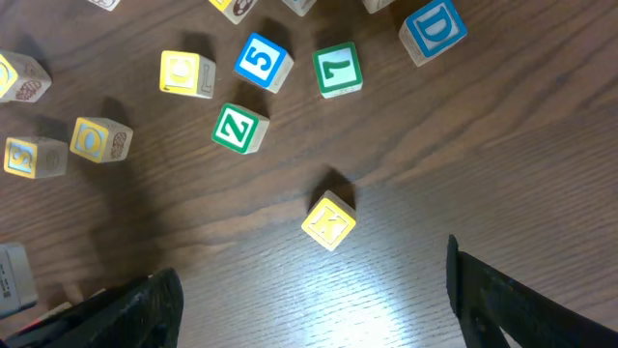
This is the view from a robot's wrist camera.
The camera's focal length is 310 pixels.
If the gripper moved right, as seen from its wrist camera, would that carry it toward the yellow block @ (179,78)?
no

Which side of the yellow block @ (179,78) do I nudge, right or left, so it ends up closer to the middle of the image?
left

